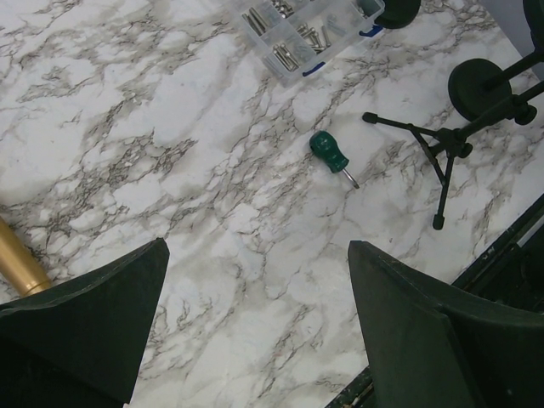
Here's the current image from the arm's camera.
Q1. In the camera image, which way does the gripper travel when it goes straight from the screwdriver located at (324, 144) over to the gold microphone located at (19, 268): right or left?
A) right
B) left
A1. B

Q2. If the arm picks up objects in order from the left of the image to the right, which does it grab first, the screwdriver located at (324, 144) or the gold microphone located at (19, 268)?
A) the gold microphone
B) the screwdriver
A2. A

